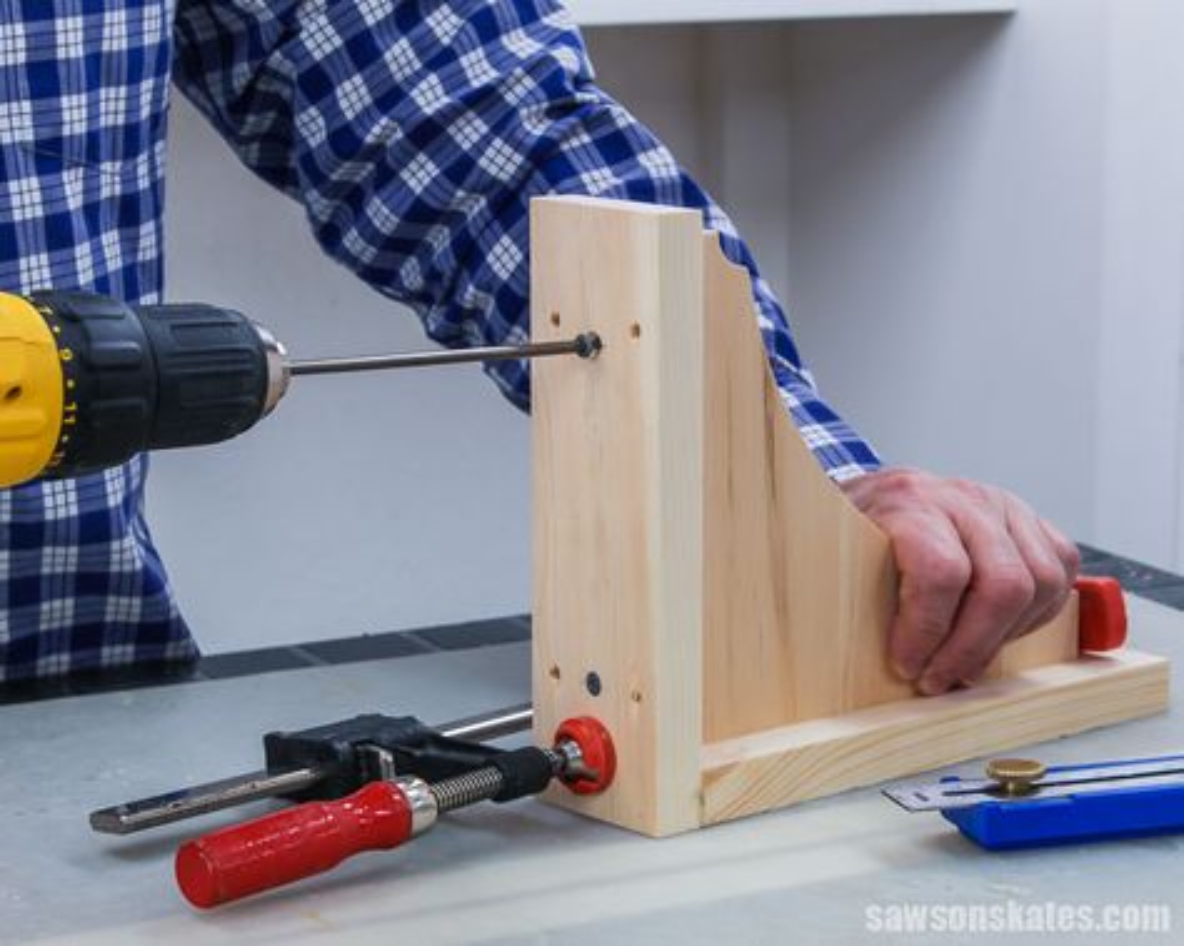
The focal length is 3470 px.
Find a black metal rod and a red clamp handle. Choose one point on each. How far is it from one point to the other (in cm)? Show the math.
Black metal rod: pixel (448, 355), depth: about 136.0 cm
Red clamp handle: pixel (293, 844), depth: about 129.4 cm
Gap across the image: about 19.3 cm
Depth gap = 136.0 - 129.4 = 6.6 cm
Straight-line distance = sqrt(gap across the image^2 + depth gap^2) = sqrt(19.3^2 + 6.6^2) = 20.4 cm
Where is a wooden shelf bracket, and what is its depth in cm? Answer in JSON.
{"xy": [728, 557], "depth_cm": 142.1}
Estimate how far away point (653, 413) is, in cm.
136.8
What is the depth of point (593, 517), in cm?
139.4
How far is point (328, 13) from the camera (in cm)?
176.3
